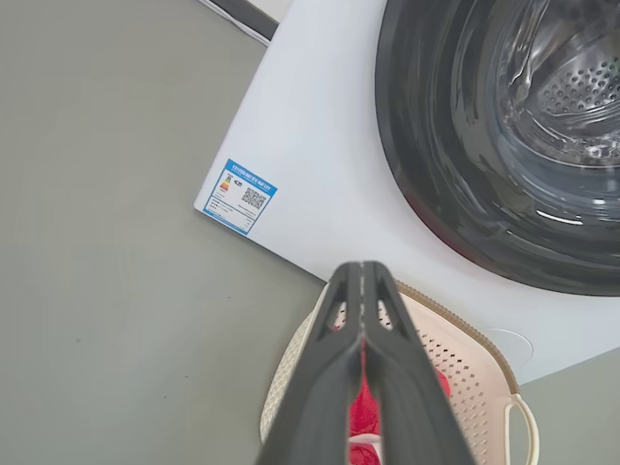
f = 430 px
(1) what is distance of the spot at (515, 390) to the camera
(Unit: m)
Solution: 0.551 m
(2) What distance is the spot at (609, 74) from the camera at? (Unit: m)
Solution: 0.402 m
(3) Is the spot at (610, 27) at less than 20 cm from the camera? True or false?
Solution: false
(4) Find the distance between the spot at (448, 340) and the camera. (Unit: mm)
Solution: 589 mm
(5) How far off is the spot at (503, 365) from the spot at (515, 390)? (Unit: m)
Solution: 0.036 m
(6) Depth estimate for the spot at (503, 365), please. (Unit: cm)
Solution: 57.0 cm
